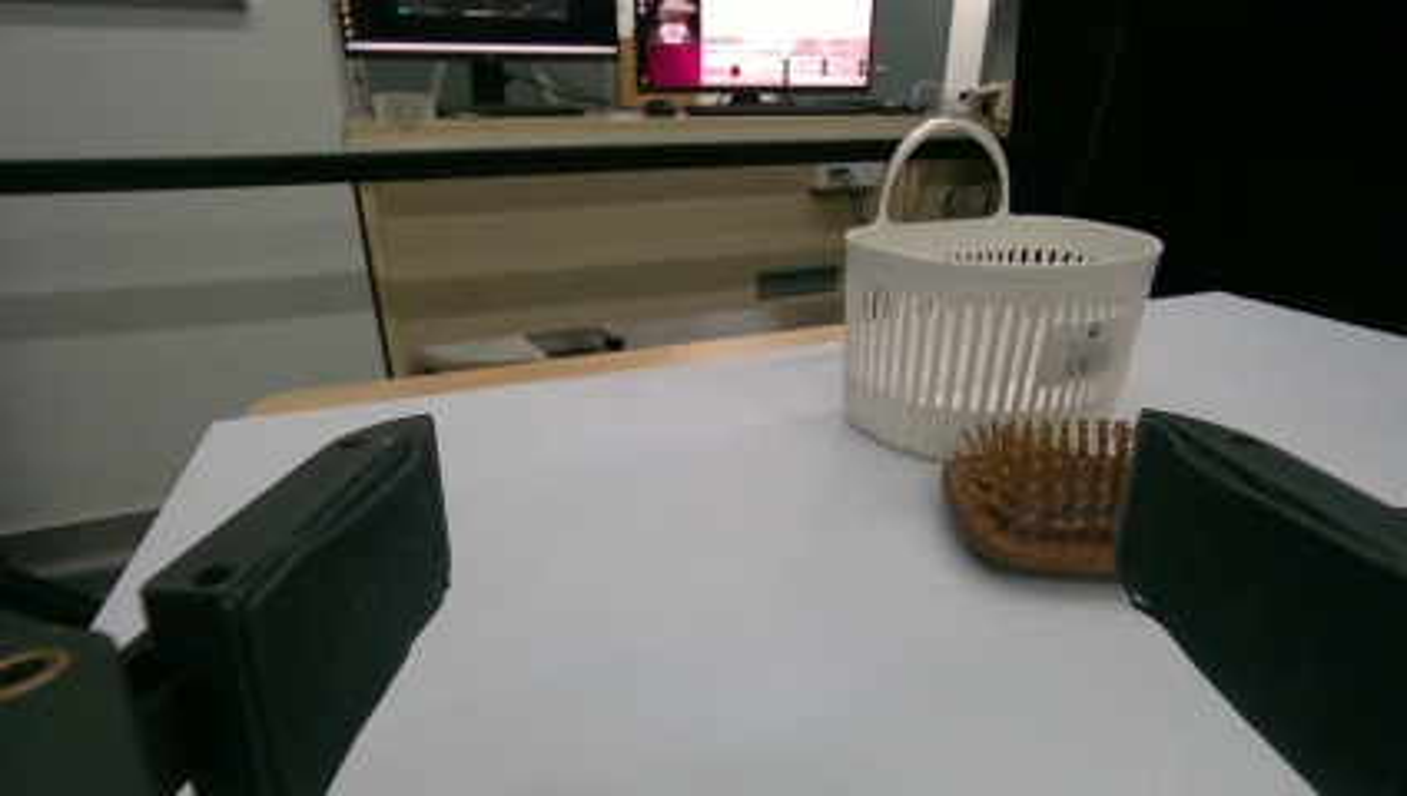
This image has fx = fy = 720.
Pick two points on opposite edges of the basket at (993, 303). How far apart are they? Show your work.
Physical span ≈ 15.2 cm
Edge pixels: (847, 235), (1115, 393)
Apparent span = √((1115 - 847)² + (393 - 235)²) = 311 px
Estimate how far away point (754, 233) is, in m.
1.595
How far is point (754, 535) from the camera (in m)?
0.295
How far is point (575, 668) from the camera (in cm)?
22.4
